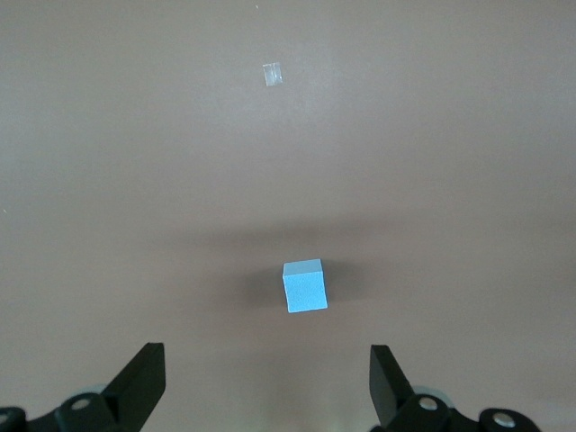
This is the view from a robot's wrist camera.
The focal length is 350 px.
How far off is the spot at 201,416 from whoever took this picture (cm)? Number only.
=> 63.6
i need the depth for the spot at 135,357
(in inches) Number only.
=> 5.6
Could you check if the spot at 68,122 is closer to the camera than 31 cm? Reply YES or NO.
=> NO.
